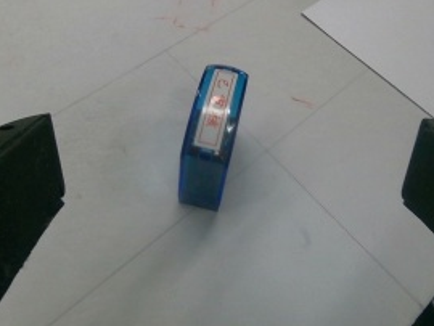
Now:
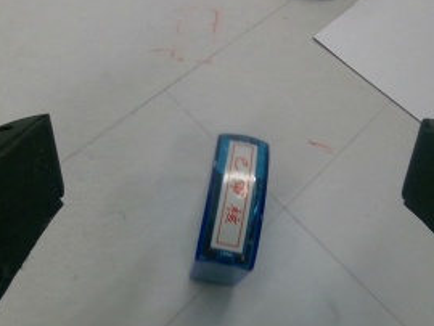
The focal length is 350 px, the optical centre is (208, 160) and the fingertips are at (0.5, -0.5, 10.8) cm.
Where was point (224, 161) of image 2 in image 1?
[208, 84]
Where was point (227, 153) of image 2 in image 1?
[211, 78]
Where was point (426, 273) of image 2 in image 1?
[392, 211]
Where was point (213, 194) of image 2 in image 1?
[197, 107]
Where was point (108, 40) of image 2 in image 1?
[119, 8]
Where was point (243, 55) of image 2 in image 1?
[237, 25]
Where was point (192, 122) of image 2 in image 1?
[188, 77]
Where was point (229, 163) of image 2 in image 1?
[212, 83]
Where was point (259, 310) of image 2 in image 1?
[238, 232]
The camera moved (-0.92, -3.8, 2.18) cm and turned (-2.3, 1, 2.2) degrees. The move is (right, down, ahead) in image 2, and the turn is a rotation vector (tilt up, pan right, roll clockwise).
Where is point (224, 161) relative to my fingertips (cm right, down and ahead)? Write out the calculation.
Match in image 1: (208, 84)
Lens distortion: small
With the camera's turn undone = (208, 84) rotated by (2.3, -1, -2.2) degrees = (199, 69)
Parallax in y = 69 - 161 = -92 px
Pixels from centre = 69 - 160 = -91 px
Depth = (focal length * move down - pixels from centre * move ahead) / parallax = (350 * (-3.8) - (-91) * 2.18) / (-92) = (-1330 - (-198.38)) / (-92) = -1131.62 / (-92) = 12.3 cm
Right of the camera = (x - centre x) * depth / focal length = (224 - 208) * 12.3 / 350 = 0.6 cm
Down from the camera = (y - centre y) * depth / focal length = (161 - 160) * 12.3 / 350 = 0.0 cm
Offset = (right, down, depth) - fingertips = (0.6, 0.0, 12.3) - (0.5, -0.5, 10.8) = (0.1, 0.5, 1.5) cm
Between the fingers? maybe
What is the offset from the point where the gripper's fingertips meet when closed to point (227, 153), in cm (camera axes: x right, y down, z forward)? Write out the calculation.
Match in image 1: (211, 78)
Lens distortion: small
With the camera's turn undone = (211, 78) rotated by (2.3, -1, -2.2) degrees = (201, 63)
Parallax in y = 63 - 153 = -90 px
Pixels from centre = 63 - 160 = -97 px
Depth = (focal length * move down - pixels from centre * move ahead) / parallax = (350 * (-3.8) - (-97) * 2.18) / (-90) = (-1330 - (-211.46)) / (-90) = -1118.54 / (-90) = 12.4 cm
Right of the camera = (x - centre x) * depth / focal length = (227 - 208) * 12.4 / 350 = 0.7 cm
Down from the camera = (y - centre y) * depth / focal length = (153 - 160) * 12.4 / 350 = -0.2 cm
Offset = (right, down, depth) - fingertips = (0.7, -0.2, 12.4) - (0.5, -0.5, 10.8) = (0.2, 0.3, 1.6) cm
Between the fingers? maybe
